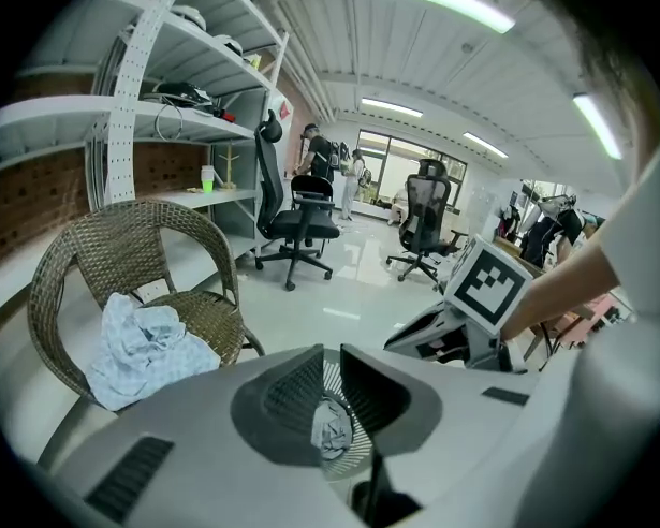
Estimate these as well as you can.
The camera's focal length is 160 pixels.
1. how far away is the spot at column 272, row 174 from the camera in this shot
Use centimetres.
91.2
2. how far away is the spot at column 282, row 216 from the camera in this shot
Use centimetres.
117.6
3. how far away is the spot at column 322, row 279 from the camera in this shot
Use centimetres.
132.7
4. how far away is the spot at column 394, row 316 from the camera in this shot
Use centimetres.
107.2
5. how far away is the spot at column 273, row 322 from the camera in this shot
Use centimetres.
85.9
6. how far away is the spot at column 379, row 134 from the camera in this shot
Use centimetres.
389.6
